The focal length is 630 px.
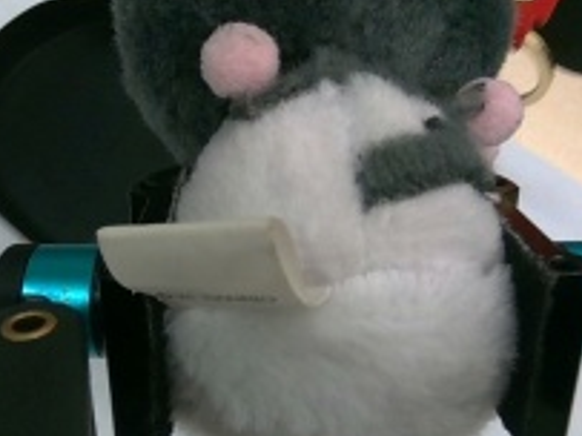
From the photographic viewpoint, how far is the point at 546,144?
0.37 metres

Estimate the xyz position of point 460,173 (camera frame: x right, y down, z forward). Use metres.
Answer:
(0.018, -0.005, 0.069)

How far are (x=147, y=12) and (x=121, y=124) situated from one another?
0.952 feet

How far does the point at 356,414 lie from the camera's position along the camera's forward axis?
0.07 metres

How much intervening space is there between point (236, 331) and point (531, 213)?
0.955 feet

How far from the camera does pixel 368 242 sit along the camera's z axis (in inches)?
2.60

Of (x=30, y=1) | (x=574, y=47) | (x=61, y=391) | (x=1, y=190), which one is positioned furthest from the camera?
(x=30, y=1)

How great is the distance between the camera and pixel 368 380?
0.07 meters

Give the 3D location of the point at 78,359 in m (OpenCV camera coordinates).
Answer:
(-0.022, 0.015, 0.064)

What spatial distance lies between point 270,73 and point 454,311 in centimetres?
3.3

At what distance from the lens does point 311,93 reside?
0.07 m

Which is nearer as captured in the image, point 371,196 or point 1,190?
point 371,196

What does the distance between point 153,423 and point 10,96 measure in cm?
32.4

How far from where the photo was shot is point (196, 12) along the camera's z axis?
0.07 metres

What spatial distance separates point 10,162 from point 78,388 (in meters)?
0.31

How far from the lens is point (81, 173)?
0.34m

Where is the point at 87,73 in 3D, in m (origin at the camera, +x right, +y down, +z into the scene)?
(-0.121, -0.086, 0.361)

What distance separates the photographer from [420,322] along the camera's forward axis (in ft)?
0.23

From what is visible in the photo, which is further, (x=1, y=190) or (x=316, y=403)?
(x=1, y=190)

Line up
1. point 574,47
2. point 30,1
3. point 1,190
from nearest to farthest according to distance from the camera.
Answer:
point 574,47, point 1,190, point 30,1

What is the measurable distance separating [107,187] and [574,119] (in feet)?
0.90

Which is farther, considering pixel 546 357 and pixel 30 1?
pixel 30 1

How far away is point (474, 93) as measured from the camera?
0.07 m
